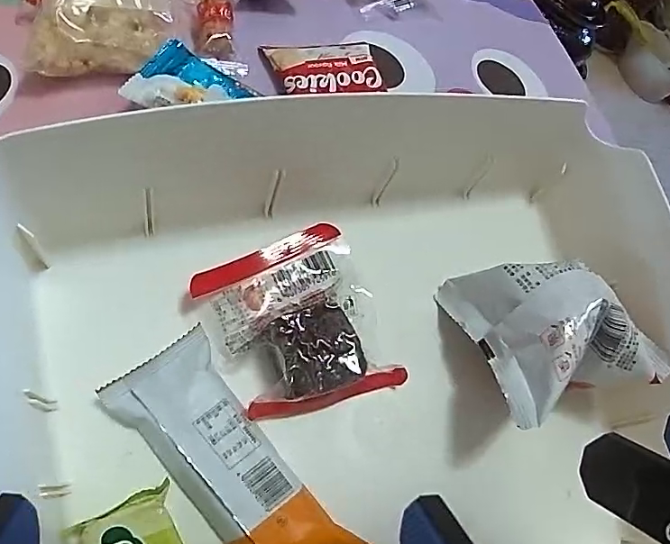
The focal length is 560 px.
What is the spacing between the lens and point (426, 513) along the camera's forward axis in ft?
0.343

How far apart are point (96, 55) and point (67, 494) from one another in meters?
0.231

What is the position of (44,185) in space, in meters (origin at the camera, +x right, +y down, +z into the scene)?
(-0.111, -0.038, 0.195)

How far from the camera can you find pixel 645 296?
0.271 metres

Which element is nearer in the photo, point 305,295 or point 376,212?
point 305,295

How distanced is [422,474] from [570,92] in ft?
1.061

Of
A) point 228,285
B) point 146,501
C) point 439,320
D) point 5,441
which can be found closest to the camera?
point 5,441

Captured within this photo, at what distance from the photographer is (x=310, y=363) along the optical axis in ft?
0.794

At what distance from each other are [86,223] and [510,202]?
0.241 meters

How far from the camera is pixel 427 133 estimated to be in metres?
0.252

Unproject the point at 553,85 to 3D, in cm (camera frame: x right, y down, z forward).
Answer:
(17.8, -15.0, 40.1)

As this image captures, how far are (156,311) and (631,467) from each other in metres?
0.204

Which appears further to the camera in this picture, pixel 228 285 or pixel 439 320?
pixel 439 320

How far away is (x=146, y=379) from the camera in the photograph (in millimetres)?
219

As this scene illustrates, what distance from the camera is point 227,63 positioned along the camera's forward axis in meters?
0.302

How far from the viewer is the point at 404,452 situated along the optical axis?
0.834 feet

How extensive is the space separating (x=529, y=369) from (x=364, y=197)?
0.392 ft

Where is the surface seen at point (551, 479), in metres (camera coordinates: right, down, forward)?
(0.123, 0.106, 0.273)

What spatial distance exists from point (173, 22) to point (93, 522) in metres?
0.280

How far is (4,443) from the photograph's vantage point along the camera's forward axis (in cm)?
14.9

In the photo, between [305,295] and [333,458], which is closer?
[333,458]

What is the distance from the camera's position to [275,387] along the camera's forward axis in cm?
24.0

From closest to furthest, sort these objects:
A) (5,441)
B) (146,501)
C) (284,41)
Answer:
(5,441) → (146,501) → (284,41)
